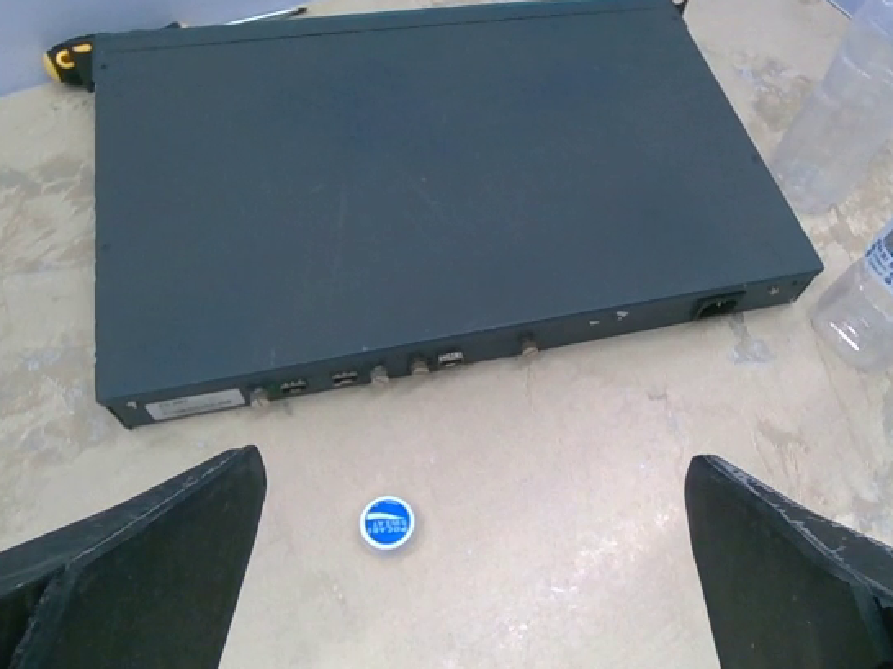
Which would take less wrapping paper to cover completely, the black box @ 427,198 or the loose cap @ 386,522? the loose cap
From the camera's view, the loose cap @ 386,522 is on which side of the upright bottle @ 877,76: right or left? left
For a close-range photo scan at the same distance, which of the black box @ 427,198 or the loose cap @ 386,522 would take fewer shots to cover completely? the loose cap
After a quarter turn clockwise of the image, which of the upright bottle @ 877,76 or the loose cap @ 386,522 lies closer to the right edge? the upright bottle
Imagine a barrier running down the right edge of the frame. Which would be nearer to it sideways, the loose cap @ 386,522 or the upright bottle @ 877,76? the upright bottle
